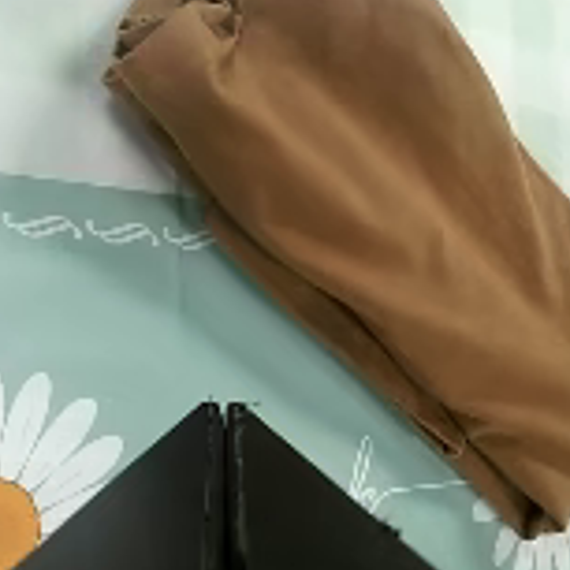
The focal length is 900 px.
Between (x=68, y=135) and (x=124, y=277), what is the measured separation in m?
0.060

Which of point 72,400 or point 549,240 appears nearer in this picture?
point 72,400

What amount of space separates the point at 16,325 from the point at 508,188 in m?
0.252

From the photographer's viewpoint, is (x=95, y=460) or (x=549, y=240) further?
(x=549, y=240)

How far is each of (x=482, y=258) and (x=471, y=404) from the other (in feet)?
0.236

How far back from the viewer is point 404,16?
40.5cm

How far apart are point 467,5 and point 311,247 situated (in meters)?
0.210

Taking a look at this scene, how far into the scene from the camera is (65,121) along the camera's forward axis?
1.152ft

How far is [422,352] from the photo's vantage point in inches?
16.44

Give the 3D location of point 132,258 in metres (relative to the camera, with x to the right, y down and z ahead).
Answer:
(-0.062, -0.011, 0.362)

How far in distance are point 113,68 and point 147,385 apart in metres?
0.127

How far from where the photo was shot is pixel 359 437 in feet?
1.392

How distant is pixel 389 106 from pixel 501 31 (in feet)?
0.497

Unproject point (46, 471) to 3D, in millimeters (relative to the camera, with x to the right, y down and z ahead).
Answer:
(-89, 69, 328)

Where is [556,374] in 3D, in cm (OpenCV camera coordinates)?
(13.8, 4.5, 46.1)

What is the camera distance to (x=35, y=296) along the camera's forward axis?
33.4cm

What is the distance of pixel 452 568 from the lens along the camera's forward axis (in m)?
0.450

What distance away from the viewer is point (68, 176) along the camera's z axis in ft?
1.145

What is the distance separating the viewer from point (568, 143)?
0.553 meters

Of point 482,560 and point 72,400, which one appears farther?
point 482,560

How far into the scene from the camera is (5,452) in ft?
1.048
